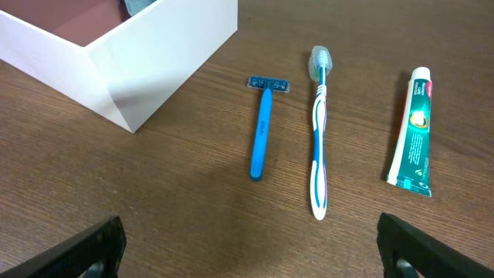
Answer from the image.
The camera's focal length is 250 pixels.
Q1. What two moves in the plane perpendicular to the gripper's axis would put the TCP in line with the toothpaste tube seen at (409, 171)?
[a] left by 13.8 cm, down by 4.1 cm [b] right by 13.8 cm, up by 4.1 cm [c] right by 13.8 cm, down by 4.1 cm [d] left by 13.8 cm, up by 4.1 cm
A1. c

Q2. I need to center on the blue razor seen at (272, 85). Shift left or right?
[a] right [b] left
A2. a

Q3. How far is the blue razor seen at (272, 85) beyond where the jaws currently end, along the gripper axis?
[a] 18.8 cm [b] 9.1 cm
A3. a

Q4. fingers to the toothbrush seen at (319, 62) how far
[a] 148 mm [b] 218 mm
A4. b

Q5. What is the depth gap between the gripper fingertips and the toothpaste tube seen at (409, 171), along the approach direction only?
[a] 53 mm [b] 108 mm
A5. b

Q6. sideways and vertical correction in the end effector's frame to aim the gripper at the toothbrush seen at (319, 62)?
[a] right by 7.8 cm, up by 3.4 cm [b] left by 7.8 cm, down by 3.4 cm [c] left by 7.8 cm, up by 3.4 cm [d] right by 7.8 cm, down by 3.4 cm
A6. a

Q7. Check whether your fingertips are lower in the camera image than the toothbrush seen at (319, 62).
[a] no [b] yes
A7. b

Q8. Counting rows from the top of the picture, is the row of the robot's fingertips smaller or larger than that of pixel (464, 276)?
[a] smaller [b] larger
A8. a

